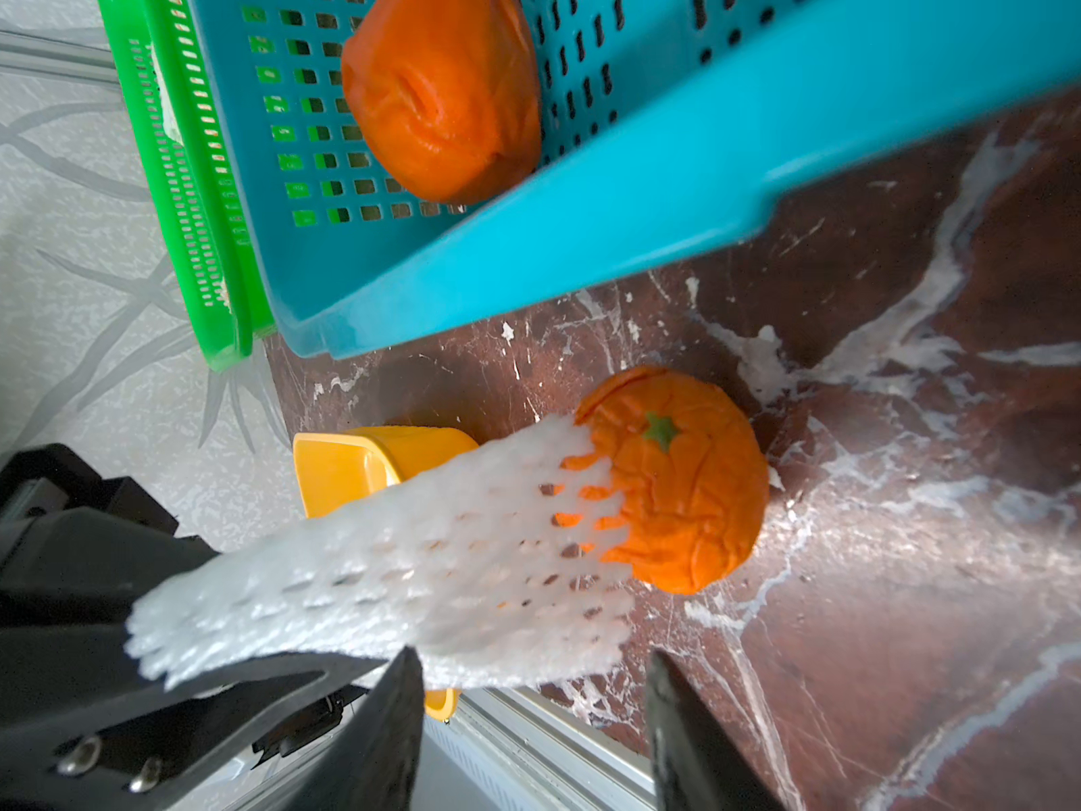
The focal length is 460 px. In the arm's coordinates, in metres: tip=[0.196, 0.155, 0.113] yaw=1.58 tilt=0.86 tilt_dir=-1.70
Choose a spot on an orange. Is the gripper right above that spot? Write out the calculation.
Orange: at (437, 60)
Going straight down, the gripper lands at: (622, 597)
Gap right in the picture ≈ -0.096 m
Gap up in the picture ≈ 0.128 m
Picture right, in the arm's axes = (cos(yaw), sin(yaw)) = (cos(1.58), sin(1.58)) = (-0.009, 1.000)
Picture up, in the arm's axes = (-sin(yaw), cos(yaw)) = (-1.000, -0.009)
Move = gap right × picture right + gap up × picture up = -0.096 × (-0.009, 1.000) + 0.128 × (-1.000, -0.009) = (-0.127, -0.097) m
Target = tip + move = (0.196, 0.155) + (-0.127, -0.097) = (0.069, 0.058) m
Length of the move = √((-0.127)² + (-0.097)²) = 0.160 m
Lined up (within 0.02 m)? 0.160 ≥ 0.02, so no
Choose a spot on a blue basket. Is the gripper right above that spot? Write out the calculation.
Blue basket: at (712, 103)
Going straight down, the gripper lands at: (622, 597)
Gap right in the picture ≈ 0.027 m
Gap up in the picture ≈ 0.092 m
Picture right, in the arm's axes = (cos(yaw), sin(yaw)) = (cos(1.58), sin(1.58)) = (-0.009, 1.000)
Picture up, in the arm's axes = (-sin(yaw), cos(yaw)) = (-1.000, -0.009)
Move = gap right × picture right + gap up × picture up = 0.027 × (-0.009, 1.000) + 0.092 × (-1.000, -0.009) = (-0.092, 0.026) m
Target = tip + move = (0.196, 0.155) + (-0.092, 0.026) = (0.104, 0.181) m
Length of the move = √((-0.092)² + 0.026²) = 0.096 m
Lined up (within 0.02 m)? 0.096 ≥ 0.02, so no
